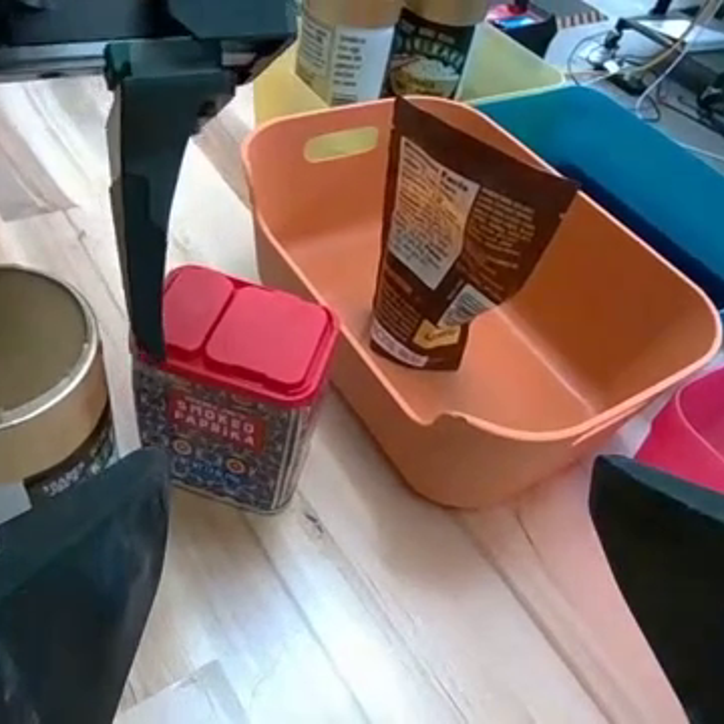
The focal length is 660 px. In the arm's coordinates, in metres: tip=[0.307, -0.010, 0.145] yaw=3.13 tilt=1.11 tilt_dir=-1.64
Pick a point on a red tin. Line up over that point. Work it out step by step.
Red tin: pixel (234, 387)
Where the gripper would land: (303, 722)
Offset right in the image: about -0.032 m
Offset up in the image: about 0.076 m
Image right, in the arm's axes = (cos(yaw), sin(yaw)) = (cos(3.13), sin(3.13)) = (-1.000, 0.012)
Image up, in the arm's axes = (-sin(yaw), cos(yaw)) = (-0.012, -1.000)
Move = offset right * image right + offset up * image up = -0.032 * (-1.000, 0.012) + 0.076 * (-0.012, -1.000) = (0.031, -0.076) m
Goal = tip + move = (0.307, -0.010) + (0.031, -0.076) = (0.338, -0.086) m
Length of the move = sqrt(0.031^2 + (-0.076)^2) = 0.082 m
Lined up before the move (within 0.02 m)? 0.082 >= 0.02, so no
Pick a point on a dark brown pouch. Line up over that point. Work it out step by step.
Dark brown pouch: pixel (449, 230)
Where the gripper would land: (303, 722)
Offset right in the image: about 0.048 m
Offset up in the image: about 0.167 m
Image right, in the arm's axes = (cos(yaw), sin(yaw)) = (cos(3.13), sin(3.13)) = (-1.000, 0.012)
Image up, in the arm's axes = (-sin(yaw), cos(yaw)) = (-0.012, -1.000)
Move = offset right * image right + offset up * image up = 0.048 * (-1.000, 0.012) + 0.167 * (-0.012, -1.000) = (-0.050, -0.166) m
Goal = tip + move = (0.307, -0.010) + (-0.050, -0.166) = (0.257, -0.176) m
Length of the move = sqrt((-0.050)^2 + (-0.166)^2) = 0.173 m
Lined up before the move (within 0.02 m)? 0.173 >= 0.02, so no
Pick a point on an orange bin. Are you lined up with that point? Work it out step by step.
Orange bin: pixel (558, 403)
Where the gripper would land: (303, 722)
Offset right in the image: about 0.122 m
Offset up in the image: about 0.147 m
Image right, in the arm's axes = (cos(yaw), sin(yaw)) = (cos(3.13), sin(3.13)) = (-1.000, 0.012)
Image up, in the arm's axes = (-sin(yaw), cos(yaw)) = (-0.012, -1.000)
Move = offset right * image right + offset up * image up = 0.122 * (-1.000, 0.012) + 0.147 * (-0.012, -1.000) = (-0.124, -0.146) m
Goal = tip + move = (0.307, -0.010) + (-0.124, -0.146) = (0.183, -0.156) m
Length of the move = sqrt((-0.124)^2 + (-0.146)^2) = 0.192 m
Lined up (within 0.02 m)? 0.192 >= 0.02, so no
